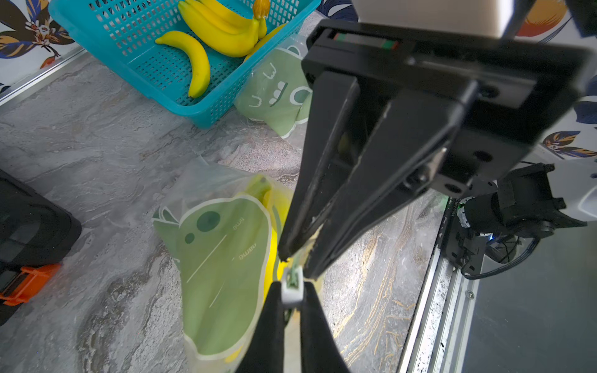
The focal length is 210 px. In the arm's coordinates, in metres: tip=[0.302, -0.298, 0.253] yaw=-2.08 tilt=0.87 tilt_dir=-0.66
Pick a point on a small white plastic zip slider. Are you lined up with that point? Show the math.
Small white plastic zip slider: pixel (292, 287)
Spot straight below the gripper: (294, 294)
Error right in the image ≈ -0.002 m
Error up in the image ≈ 0.003 m
Image right, in the arm's axes = (cos(yaw), sin(yaw)) = (cos(-2.08), sin(-2.08)) = (-0.487, -0.873)
Image up, in the arm's axes = (-sin(yaw), cos(yaw)) = (0.873, -0.487)
Move = error right × image right + error up × image up = -0.002 × (-0.487, -0.873) + 0.003 × (0.873, -0.487) = (0.004, 0.000) m
New position = tip + move = (0.302, -0.298) + (0.004, 0.000) = (0.306, -0.298) m
Length of the move = √(0.004² + 0.000²) = 0.004 m
Lined up (within 0.02 m)? 0.004 < 0.02, so yes
